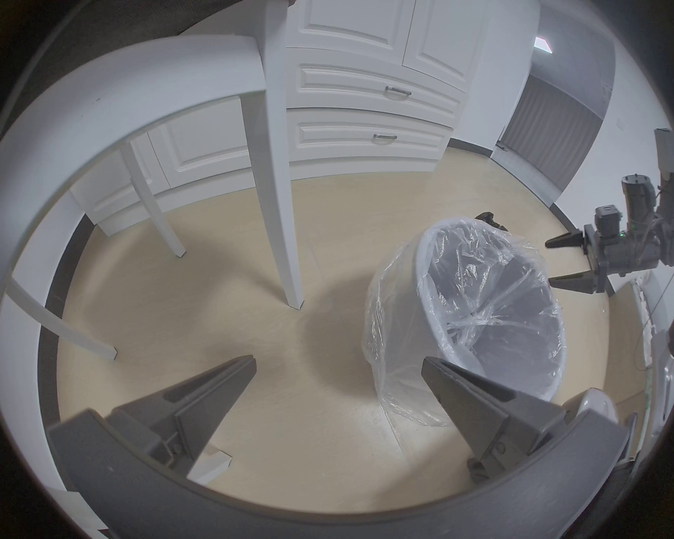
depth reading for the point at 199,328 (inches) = 12
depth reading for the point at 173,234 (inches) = 14
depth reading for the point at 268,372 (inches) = 11
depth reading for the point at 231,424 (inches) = 9
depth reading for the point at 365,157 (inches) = 27
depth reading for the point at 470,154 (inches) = 55
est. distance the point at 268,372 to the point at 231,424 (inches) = 5
